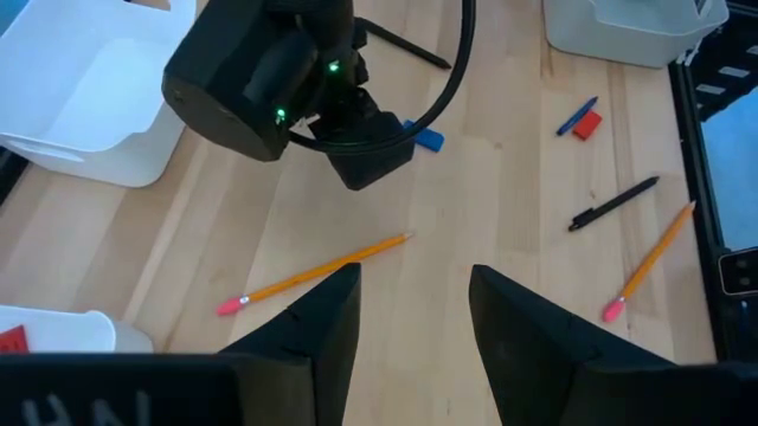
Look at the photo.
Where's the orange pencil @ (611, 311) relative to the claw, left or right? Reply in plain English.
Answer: With respect to the fingers, the orange pencil @ (611, 311) is located on the right.
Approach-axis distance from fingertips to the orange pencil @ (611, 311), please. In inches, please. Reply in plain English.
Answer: The axial distance from the jaws to the orange pencil @ (611, 311) is 9.1 inches.
